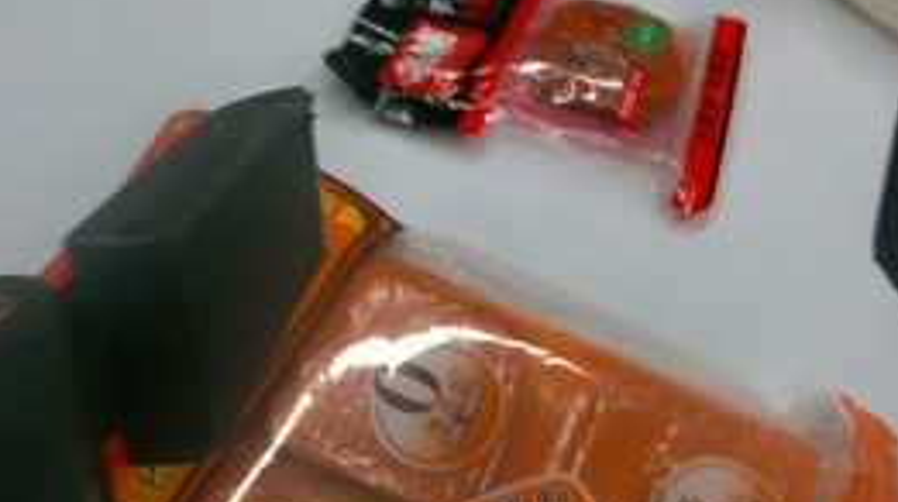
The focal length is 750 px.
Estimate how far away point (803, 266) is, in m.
0.27
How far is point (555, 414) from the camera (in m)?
0.20
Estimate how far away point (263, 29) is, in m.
0.30
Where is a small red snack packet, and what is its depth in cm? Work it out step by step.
Location: (490, 39)
Opposite edges: (367, 4), (726, 124)
Size in the image = sqrt((726 - 367)**2 + (124 - 4)**2) = 379 px
Actual size ~ 15.4 cm
Distance from the camera = focal length * actual size / size in the image = 750 * 15.4 / 379 = 30.5 cm
